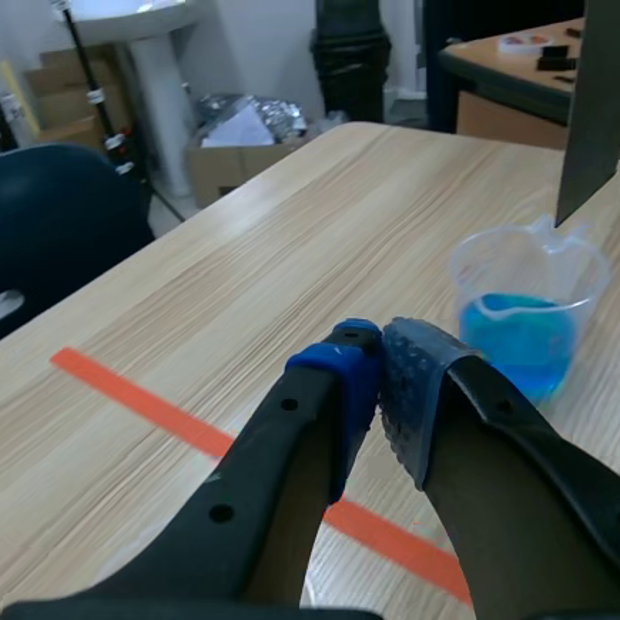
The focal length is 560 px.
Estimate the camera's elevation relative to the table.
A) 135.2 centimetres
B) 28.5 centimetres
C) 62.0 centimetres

B) 28.5 centimetres

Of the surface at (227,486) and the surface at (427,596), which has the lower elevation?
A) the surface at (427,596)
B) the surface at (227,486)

A) the surface at (427,596)

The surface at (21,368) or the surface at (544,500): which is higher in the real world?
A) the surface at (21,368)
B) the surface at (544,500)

B) the surface at (544,500)

